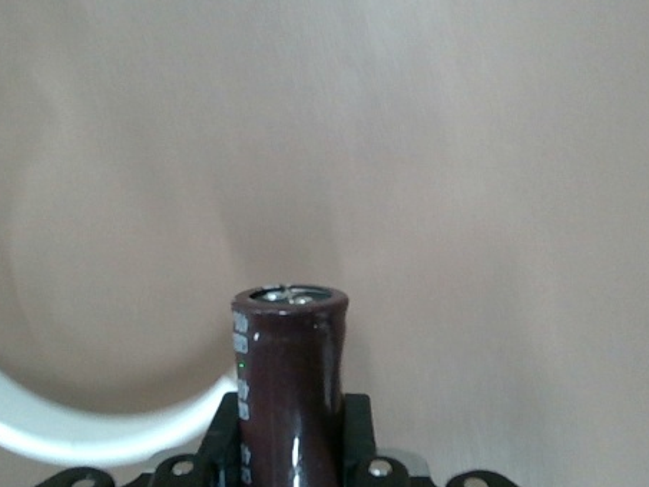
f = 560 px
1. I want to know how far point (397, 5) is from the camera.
205 mm.
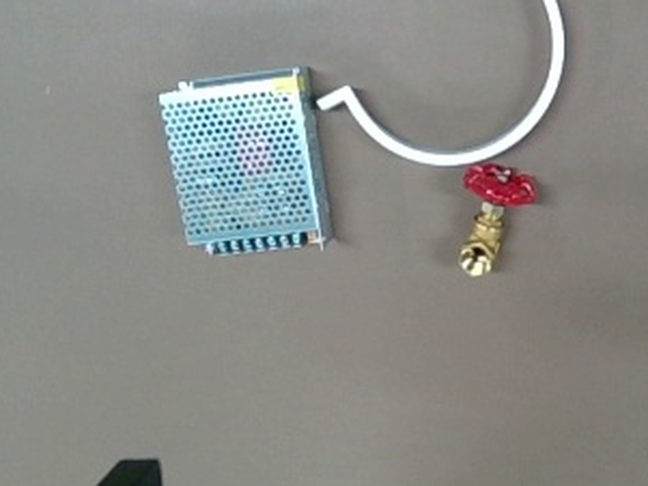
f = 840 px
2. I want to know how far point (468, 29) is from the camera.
578 mm.
